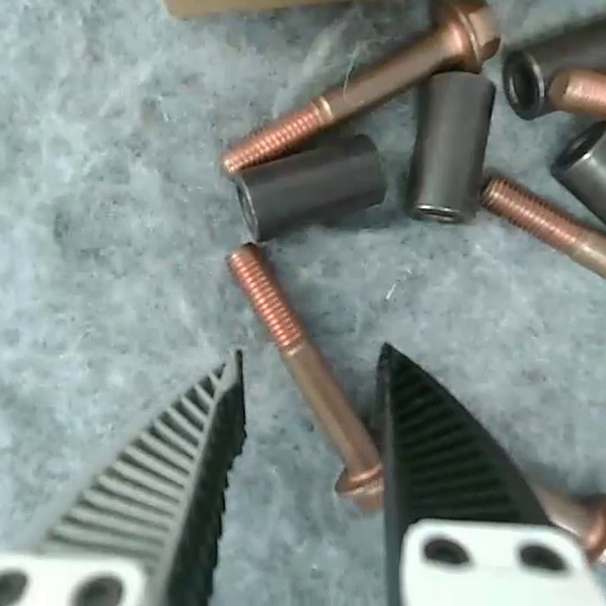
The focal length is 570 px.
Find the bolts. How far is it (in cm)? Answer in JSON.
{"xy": [309, 366], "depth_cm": 14.1}
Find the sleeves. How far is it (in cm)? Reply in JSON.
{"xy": [312, 184], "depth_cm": 13.5}
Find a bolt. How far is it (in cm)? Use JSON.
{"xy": [273, 311], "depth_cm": 14.1}
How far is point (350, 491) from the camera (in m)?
0.142
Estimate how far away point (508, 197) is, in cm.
14.7
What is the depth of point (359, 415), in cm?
15.2
